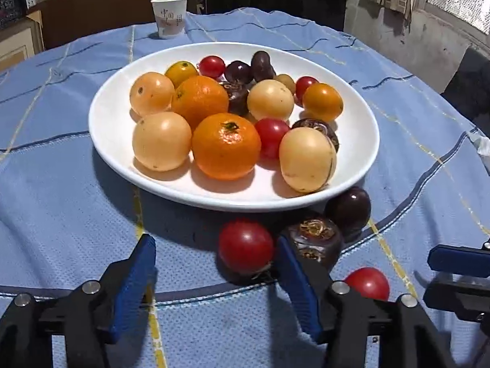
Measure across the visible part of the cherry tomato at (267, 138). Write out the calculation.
Physical span ≈ 2.8 cm
Opposite edges: (261, 155), (275, 119)
Span in pixels = √((275 - 261)² + (155 - 119)²) = 39 px
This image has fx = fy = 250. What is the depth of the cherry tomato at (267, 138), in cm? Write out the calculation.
Distance from the camera = focal length × physical span / span in pixels = 250 × 2.8 / 39 = 17.9 cm
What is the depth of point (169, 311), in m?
0.12
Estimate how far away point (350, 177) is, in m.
0.14
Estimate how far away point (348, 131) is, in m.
0.20
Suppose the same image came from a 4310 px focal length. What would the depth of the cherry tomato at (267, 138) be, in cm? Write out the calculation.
Distance from the camera = focal length × physical span / span in pixels = 4310 × 2.8 / 39 = 309.4 cm
